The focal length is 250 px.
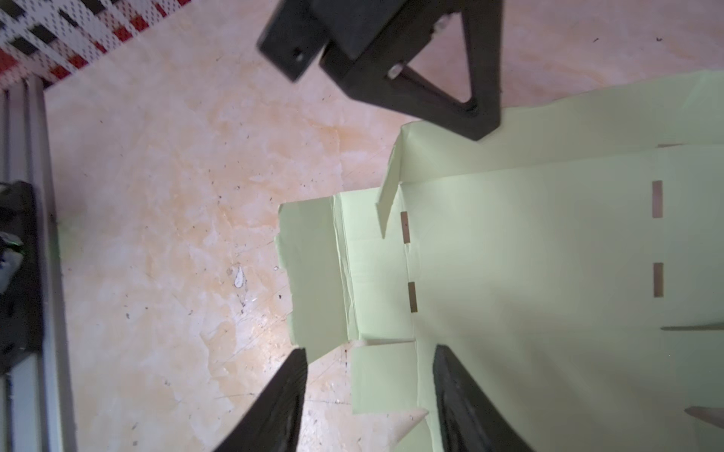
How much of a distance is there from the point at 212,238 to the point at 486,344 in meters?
0.237

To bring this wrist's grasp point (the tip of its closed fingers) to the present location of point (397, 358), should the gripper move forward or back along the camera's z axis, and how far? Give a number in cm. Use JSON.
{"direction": "forward", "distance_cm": 7.6}

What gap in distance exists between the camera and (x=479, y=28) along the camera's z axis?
0.094 m

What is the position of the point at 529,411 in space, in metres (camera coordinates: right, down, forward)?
(0.098, 0.108, 0.152)

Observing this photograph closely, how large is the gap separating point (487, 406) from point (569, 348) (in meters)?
0.136

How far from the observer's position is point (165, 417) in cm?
18.6

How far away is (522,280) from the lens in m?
0.163

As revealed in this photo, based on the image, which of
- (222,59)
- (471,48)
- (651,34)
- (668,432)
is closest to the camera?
(471,48)

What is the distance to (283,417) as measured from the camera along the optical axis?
70 mm

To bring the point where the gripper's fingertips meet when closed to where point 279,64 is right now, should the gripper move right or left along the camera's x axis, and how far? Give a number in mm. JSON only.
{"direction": "left", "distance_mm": 24}

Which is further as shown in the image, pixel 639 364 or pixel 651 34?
pixel 651 34

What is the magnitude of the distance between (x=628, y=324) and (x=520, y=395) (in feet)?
0.260

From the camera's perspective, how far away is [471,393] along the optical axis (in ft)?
0.231

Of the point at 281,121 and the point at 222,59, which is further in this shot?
the point at 222,59

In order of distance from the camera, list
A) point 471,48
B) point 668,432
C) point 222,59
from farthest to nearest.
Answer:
point 222,59
point 668,432
point 471,48

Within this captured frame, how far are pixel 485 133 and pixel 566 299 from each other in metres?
0.113

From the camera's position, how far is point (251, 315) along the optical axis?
202mm

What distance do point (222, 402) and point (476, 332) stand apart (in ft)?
0.610

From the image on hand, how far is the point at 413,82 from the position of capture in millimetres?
115

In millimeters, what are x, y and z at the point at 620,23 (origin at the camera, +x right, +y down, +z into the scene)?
(239, -173, 238)

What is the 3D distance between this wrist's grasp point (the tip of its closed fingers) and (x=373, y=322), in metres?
0.086

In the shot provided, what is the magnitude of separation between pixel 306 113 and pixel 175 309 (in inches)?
8.19

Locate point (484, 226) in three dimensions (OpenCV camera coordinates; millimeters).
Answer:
(75, 4, 163)

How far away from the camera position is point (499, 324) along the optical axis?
16.6cm

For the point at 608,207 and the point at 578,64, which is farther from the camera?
the point at 578,64

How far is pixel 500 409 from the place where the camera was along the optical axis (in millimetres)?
155

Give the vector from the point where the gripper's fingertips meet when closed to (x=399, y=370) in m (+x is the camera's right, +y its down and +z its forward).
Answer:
(0.023, 0.043, 0.074)
